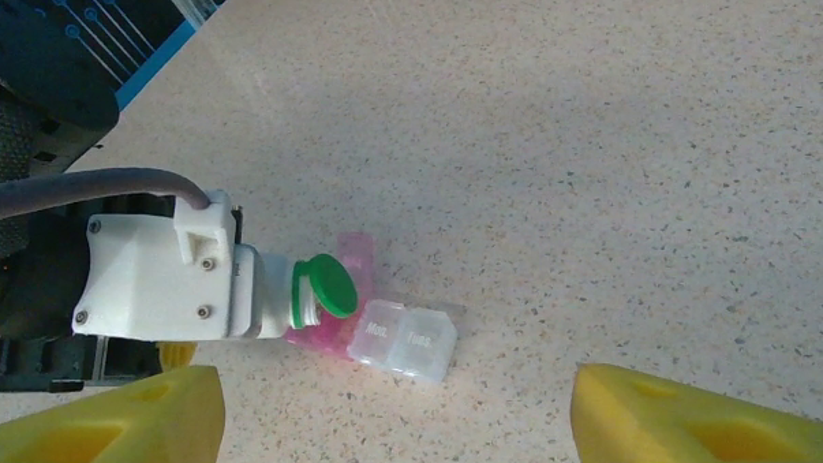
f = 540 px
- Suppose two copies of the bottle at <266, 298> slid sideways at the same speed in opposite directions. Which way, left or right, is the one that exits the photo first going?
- Left.
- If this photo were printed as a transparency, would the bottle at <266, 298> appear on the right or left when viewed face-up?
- Left.
